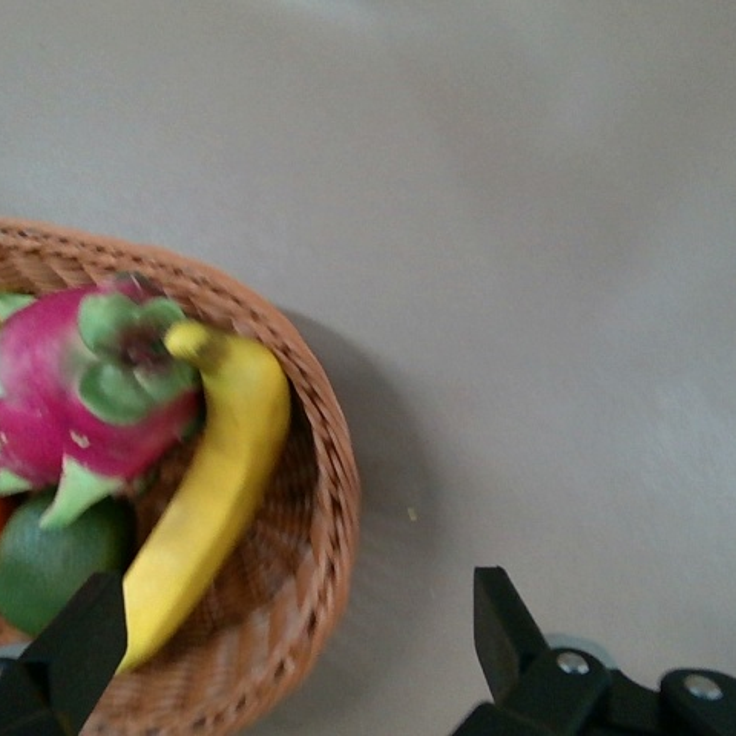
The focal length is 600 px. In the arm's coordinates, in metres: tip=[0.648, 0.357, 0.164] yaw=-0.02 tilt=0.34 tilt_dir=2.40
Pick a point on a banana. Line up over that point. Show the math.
Banana: at (207, 514)
Where the gripper would land: (395, 511)
Error right in the picture ≈ -0.082 m
Error up in the picture ≈ 0.003 m
Picture right, in the arm's axes = (cos(yaw), sin(yaw)) = (cos(-0.02), sin(-0.02)) = (1.000, -0.020)
Picture up, in the arm's axes = (-sin(yaw), cos(yaw)) = (0.020, 1.000)
Move = error right · picture right + error up · picture up = -0.082 · (1.000, -0.020) + 0.003 · (0.020, 1.000) = (-0.082, 0.005) m
Target = tip + move = (0.648, 0.357) + (-0.082, 0.005) = (0.566, 0.362) m
Distance to move = √((-0.082)² + 0.005²) = 0.082 m
Lined up before moving (within 0.02 m)? 0.082 ≥ 0.02, so no
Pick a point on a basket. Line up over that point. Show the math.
Basket: at (259, 629)
Where the gripper would land: (395, 511)
Error right in the picture ≈ -0.057 m
Error up in the picture ≈ -0.050 m
Picture right, in the arm's axes = (cos(yaw), sin(yaw)) = (cos(-0.02), sin(-0.02)) = (1.000, -0.020)
Picture up, in the arm's axes = (-sin(yaw), cos(yaw)) = (0.020, 1.000)
Move = error right · picture right + error up · picture up = -0.057 · (1.000, -0.020) + (-0.050) · (0.020, 1.000) = (-0.058, -0.049) m
Target = tip + move = (0.648, 0.357) + (-0.058, -0.049) = (0.590, 0.308) m
Distance to move = √((-0.058)² + (-0.049)²) = 0.076 m
Lined up before moving (within 0.02 m)? 0.076 ≥ 0.02, so no
